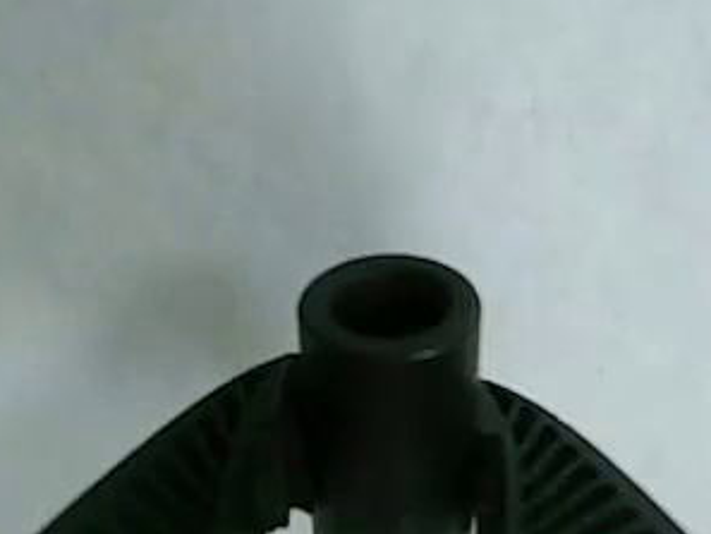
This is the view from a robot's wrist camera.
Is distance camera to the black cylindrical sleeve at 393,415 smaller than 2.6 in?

no

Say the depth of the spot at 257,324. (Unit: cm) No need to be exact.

about 15 cm

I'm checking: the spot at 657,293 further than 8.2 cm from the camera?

yes

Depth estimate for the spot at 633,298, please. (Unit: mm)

about 157 mm

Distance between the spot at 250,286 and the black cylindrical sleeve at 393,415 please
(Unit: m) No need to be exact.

about 0.04 m

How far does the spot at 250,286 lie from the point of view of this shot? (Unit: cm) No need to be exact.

about 15 cm

